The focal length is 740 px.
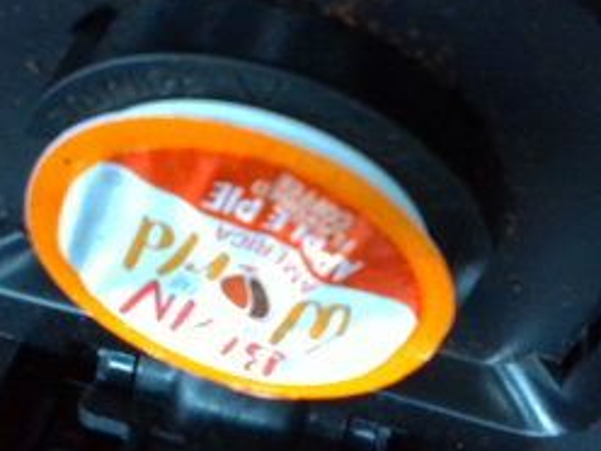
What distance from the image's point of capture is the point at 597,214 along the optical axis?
8.1 cm

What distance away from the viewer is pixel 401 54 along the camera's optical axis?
71 millimetres

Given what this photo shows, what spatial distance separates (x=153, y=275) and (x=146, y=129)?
0.022 metres

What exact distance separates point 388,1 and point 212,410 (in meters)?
0.082

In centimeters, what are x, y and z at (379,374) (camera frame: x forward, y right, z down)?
(8.9, 0.9, 1.8)

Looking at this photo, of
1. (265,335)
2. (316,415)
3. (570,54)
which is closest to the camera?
(570,54)

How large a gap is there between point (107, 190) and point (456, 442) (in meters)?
0.071

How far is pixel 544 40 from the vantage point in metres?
0.066

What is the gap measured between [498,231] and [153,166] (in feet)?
0.130

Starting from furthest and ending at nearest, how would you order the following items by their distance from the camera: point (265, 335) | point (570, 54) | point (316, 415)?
point (316, 415), point (265, 335), point (570, 54)

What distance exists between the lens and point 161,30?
71 millimetres

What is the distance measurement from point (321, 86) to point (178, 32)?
0.015 metres

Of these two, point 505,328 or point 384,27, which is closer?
point 384,27

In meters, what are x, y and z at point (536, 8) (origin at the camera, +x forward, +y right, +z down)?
(0.064, 0.021, -0.019)

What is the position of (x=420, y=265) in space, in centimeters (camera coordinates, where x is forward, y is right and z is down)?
(7.5, 1.2, 0.4)

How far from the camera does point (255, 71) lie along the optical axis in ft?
0.222

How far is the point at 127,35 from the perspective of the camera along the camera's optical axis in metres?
0.073

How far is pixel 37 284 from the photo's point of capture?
0.401ft

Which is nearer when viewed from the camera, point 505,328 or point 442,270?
point 442,270

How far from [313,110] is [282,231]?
1.4 centimetres

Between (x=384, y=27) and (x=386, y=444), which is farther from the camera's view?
(x=386, y=444)

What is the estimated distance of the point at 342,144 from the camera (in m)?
0.070

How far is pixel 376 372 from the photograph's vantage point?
89 millimetres
